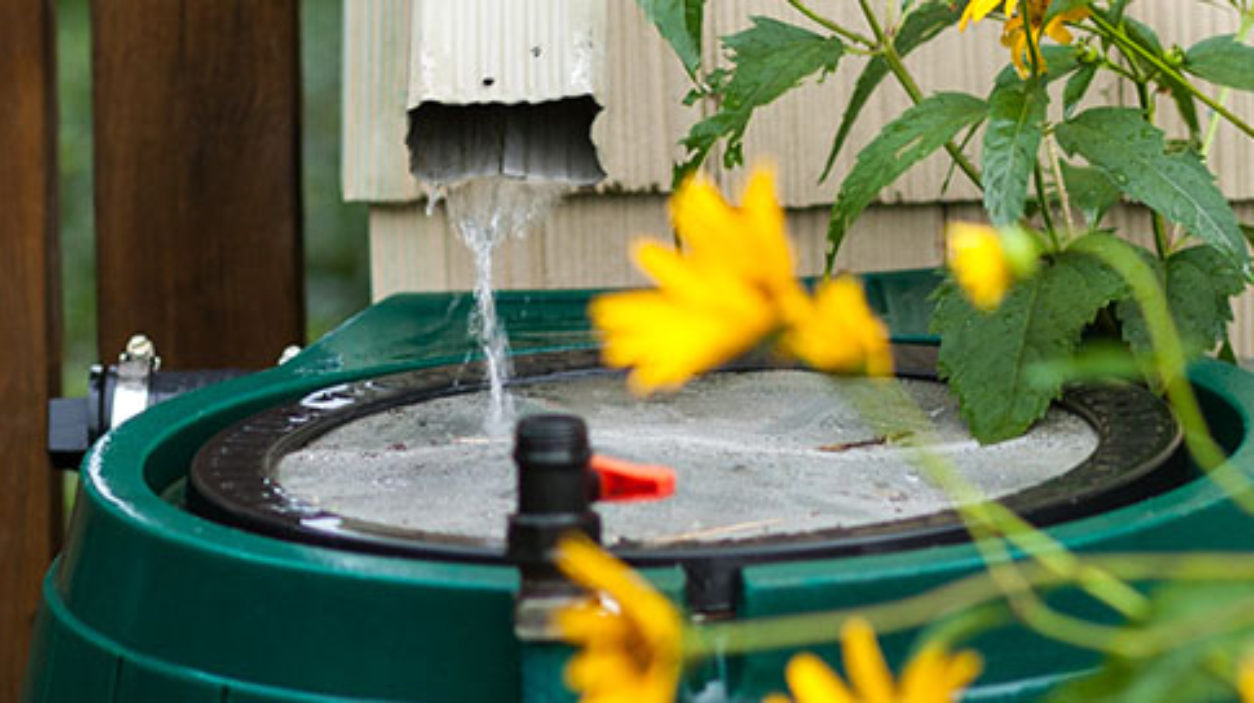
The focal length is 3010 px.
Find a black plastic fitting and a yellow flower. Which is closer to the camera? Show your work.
Black plastic fitting: at (552, 492), depth ≈ 119.7 cm
Yellow flower: at (725, 295), depth ≈ 89.1 cm
Compare the depths: 89.1 < 119.7
Answer: yellow flower
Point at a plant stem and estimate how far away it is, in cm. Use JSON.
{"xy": [991, 513], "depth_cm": 107.2}
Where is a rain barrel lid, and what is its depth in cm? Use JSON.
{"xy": [717, 445], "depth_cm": 153.6}
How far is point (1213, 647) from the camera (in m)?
0.87
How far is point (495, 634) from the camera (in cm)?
125.3
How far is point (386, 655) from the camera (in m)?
1.27
